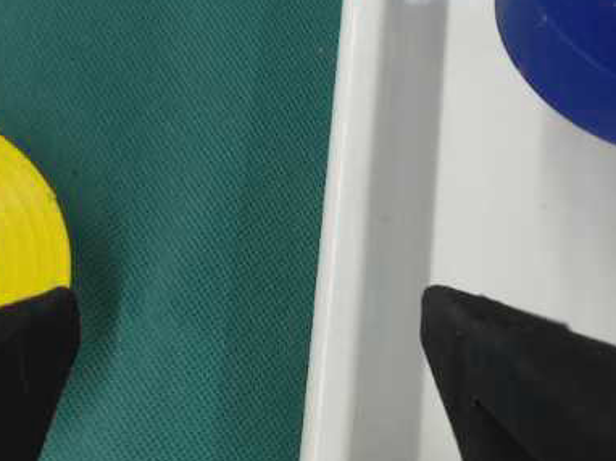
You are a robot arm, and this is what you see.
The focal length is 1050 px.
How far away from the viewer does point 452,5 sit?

12 inches

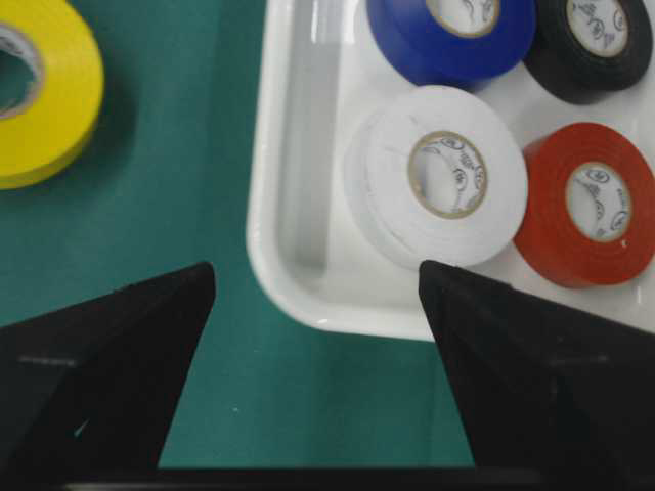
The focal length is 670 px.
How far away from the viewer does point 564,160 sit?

11 inches

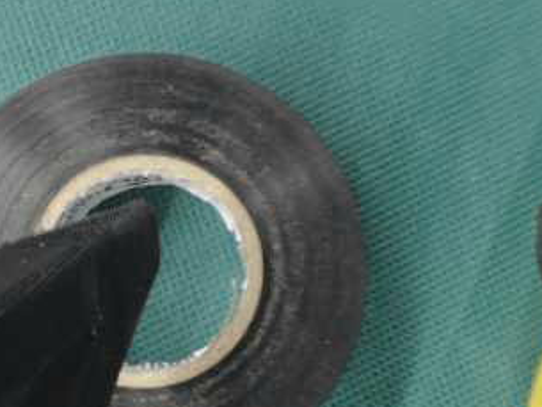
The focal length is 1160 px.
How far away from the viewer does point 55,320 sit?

5 inches

